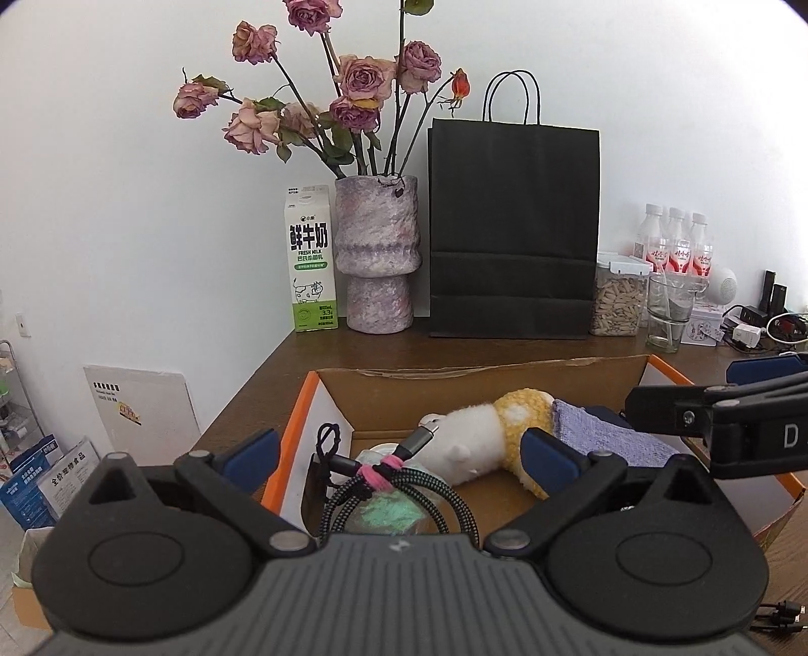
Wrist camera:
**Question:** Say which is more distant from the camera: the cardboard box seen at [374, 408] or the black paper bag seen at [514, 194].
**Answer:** black paper bag

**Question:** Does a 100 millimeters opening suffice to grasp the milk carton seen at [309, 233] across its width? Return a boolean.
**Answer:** true

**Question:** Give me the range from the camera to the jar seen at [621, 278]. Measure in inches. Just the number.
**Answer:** 20.4

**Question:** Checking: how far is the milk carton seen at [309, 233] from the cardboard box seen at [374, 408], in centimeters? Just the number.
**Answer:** 34.0

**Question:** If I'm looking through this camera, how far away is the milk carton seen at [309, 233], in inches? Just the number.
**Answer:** 21.8

